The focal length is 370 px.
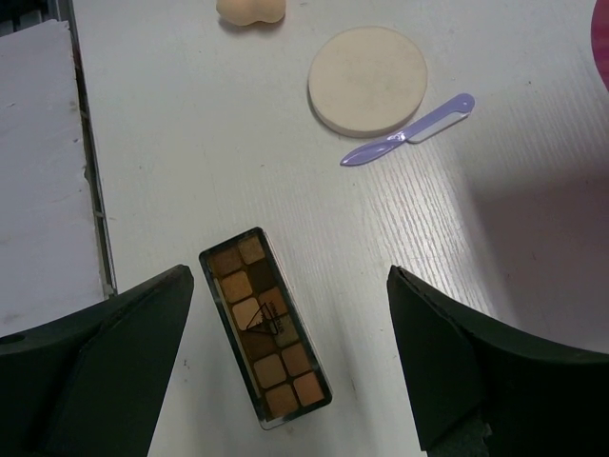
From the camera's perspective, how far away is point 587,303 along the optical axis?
0.785 ft

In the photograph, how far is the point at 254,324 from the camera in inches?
10.34

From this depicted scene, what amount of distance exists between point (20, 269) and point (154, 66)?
202 millimetres

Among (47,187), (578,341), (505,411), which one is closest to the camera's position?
(505,411)

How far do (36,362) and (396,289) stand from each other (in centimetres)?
11.3

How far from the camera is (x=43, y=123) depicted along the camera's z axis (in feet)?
1.054

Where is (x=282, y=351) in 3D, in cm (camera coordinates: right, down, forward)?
(-1.6, 8.1, 25.6)

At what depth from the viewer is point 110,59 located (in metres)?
0.328

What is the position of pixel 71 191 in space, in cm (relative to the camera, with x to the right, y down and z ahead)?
(-19.2, -3.5, 30.5)

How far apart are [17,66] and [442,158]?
38.1cm

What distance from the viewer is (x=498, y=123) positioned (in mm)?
269

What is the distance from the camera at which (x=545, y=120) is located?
264 mm

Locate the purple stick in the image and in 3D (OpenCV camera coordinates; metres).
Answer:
(410,133), at (0.078, -0.074, 0.273)

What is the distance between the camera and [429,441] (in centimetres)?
10.5

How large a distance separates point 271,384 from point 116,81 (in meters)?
0.284

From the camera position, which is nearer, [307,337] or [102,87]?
[307,337]

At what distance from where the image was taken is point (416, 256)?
260mm

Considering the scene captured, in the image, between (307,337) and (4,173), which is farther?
(4,173)

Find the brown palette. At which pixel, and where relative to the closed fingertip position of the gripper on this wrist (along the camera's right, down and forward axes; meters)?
[265,324], offset (-0.022, 0.047, 0.112)

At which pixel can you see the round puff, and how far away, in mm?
(367,80), 278 mm
